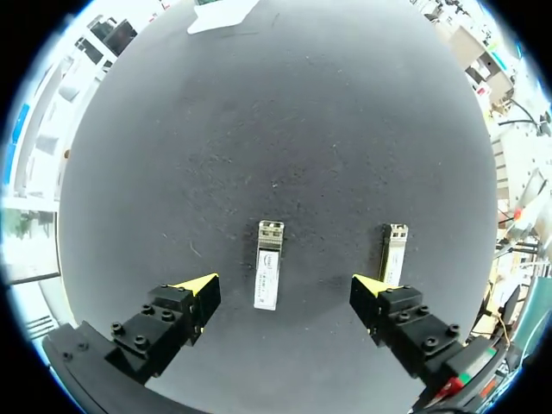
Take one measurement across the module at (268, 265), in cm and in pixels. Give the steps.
Actual size ≈ 1.4 cm
Opposite edges: (256, 264), (280, 266)
Size in pixels = √((280 - 256)² + (266 - 264)²) = 24 px
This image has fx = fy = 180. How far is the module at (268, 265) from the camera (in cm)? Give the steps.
Distance = focal length × actual size / size in pixels = 180 × 1.4 / 24 = 10.5 cm
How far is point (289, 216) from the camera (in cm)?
10.9
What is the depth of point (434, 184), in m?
0.106
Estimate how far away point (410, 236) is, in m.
0.105
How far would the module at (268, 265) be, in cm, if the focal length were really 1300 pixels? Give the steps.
Distance = focal length × actual size / size in pixels = 1300 × 1.4 / 24 = 75.8 cm
